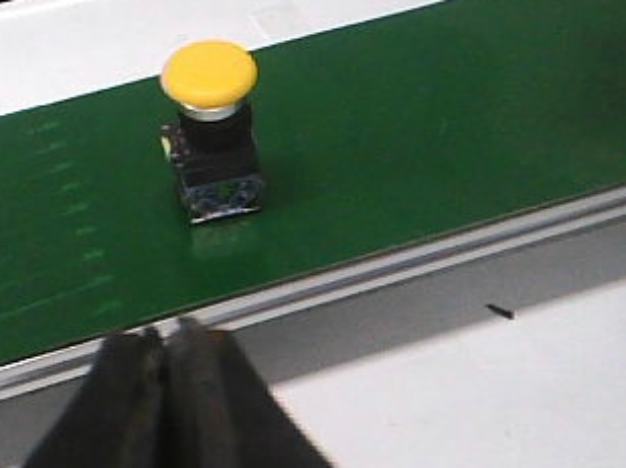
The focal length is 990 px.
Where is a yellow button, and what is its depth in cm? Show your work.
Location: (207, 71)
Opposite edges: (163, 74), (256, 74)
Size in pixels = 256 - 163 = 93 px
Real size ≈ 3.7 cm
Depth = focal length * real size / size in pixels = 990 * 3.7 / 93 = 39.4 cm
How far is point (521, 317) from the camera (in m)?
0.469
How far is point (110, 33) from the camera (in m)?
0.656
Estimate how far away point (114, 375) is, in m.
0.105
